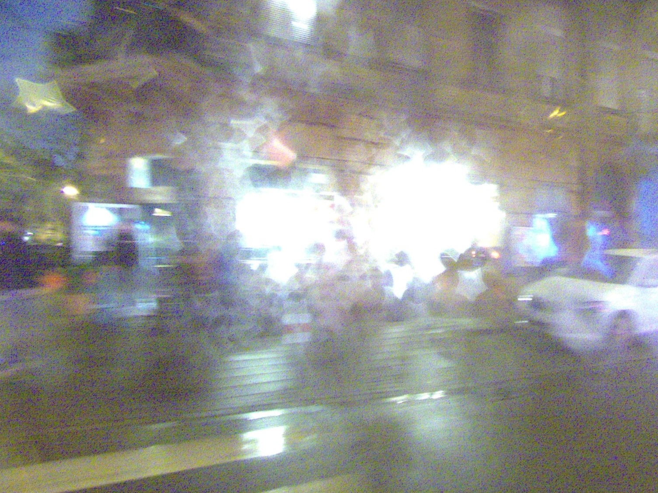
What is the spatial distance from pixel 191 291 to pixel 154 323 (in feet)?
2.89

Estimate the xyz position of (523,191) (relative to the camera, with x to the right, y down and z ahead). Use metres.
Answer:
(5.33, -1.46, 11.40)

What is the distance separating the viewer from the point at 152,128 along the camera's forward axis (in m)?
9.25

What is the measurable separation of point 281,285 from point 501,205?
20.6ft

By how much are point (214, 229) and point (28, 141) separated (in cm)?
3201

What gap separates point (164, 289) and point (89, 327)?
4.09ft

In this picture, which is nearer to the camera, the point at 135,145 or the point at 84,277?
the point at 84,277

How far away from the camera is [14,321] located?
16.8 ft

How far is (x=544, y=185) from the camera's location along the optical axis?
11867 millimetres

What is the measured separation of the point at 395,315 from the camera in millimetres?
5494

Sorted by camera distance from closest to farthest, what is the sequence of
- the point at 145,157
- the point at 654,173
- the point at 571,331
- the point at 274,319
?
the point at 571,331, the point at 274,319, the point at 145,157, the point at 654,173

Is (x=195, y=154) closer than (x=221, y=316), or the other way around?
(x=221, y=316)

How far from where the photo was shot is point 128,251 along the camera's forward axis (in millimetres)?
8192

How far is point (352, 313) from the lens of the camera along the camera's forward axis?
28.9 feet

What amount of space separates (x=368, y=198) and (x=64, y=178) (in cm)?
3459

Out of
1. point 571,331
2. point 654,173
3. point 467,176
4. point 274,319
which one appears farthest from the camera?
point 654,173

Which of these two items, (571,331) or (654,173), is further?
(654,173)

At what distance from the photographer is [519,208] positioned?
11.4 m

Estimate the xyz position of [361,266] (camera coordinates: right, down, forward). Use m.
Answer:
(0.75, 0.43, 9.60)

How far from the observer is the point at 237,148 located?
339 inches

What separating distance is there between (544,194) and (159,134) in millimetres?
9933

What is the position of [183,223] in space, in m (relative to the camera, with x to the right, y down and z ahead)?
(-2.77, -0.43, 8.53)

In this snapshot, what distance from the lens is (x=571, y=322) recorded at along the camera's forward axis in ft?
20.5
